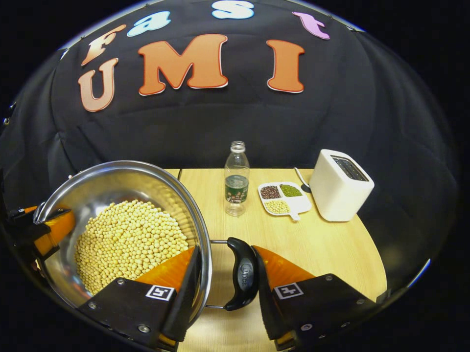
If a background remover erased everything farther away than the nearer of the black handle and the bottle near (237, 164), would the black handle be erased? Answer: No
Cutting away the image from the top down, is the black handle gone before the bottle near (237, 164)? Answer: No
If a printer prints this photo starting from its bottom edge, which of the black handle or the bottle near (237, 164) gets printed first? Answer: The black handle
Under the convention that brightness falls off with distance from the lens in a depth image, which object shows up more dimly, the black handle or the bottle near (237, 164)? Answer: The bottle
